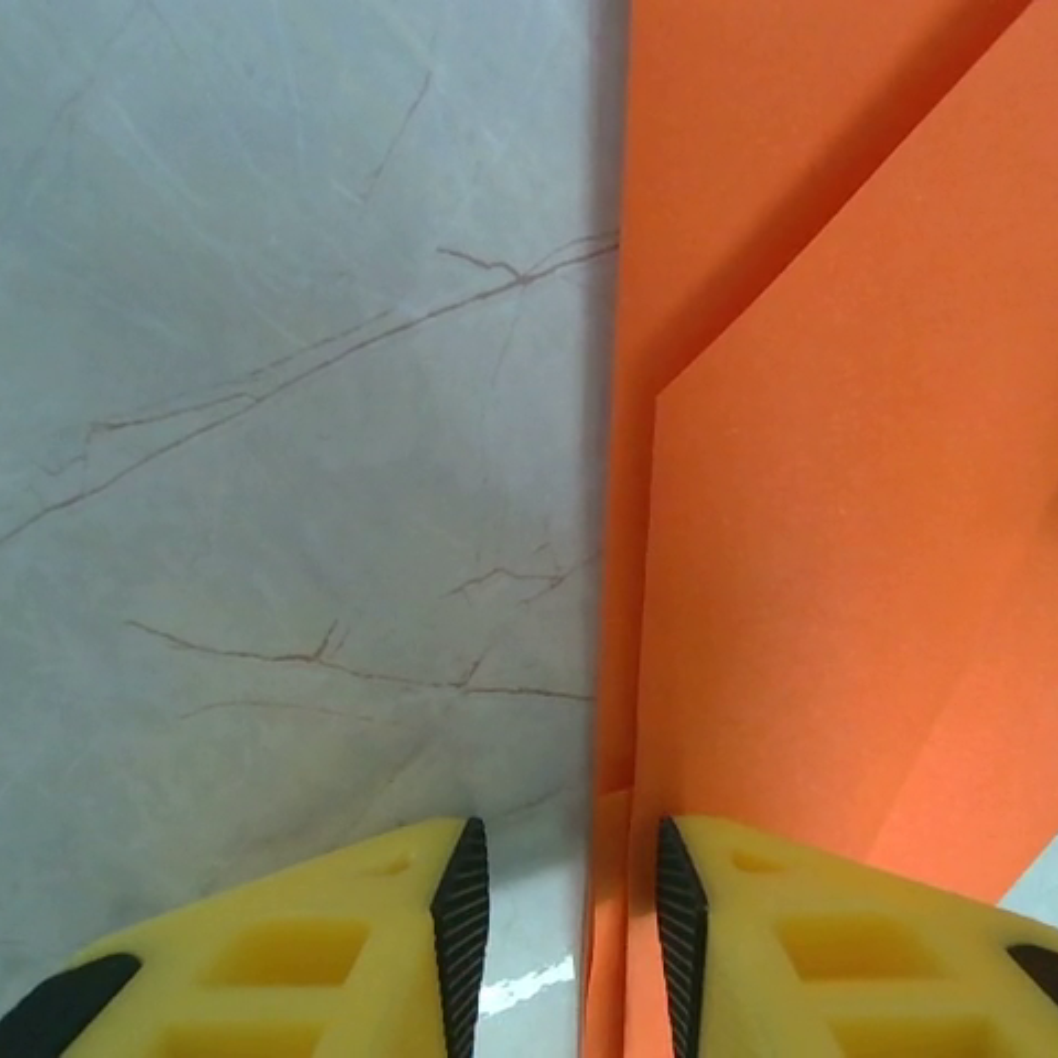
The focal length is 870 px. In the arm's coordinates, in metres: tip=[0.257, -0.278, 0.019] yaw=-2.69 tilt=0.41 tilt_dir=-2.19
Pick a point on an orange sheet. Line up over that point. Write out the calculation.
Orange sheet: pixel (951, 287)
Going straight down, the gripper lands at: (558, 840)
Offset right in the image ≈ 0.043 m
Offset up in the image ≈ 0.059 m
Image right, in the arm's axes = (cos(yaw), sin(yaw)) = (cos(-2.69), sin(-2.69)) = (-0.900, -0.436)
Image up, in the arm's axes = (-sin(yaw), cos(yaw)) = (0.436, -0.900)
Move = offset right × image right + offset up × image up = 0.043 × (-0.900, -0.436) + 0.059 × (0.436, -0.900) = (-0.013, -0.072) m
New position = tip + move = (0.257, -0.278) + (-0.013, -0.072) = (0.244, -0.350) m
Length of the move = √((-0.013)² + (-0.072)²) = 0.073 m
Lined up before moving (within 0.02 m)? 0.073 ≥ 0.02, so no
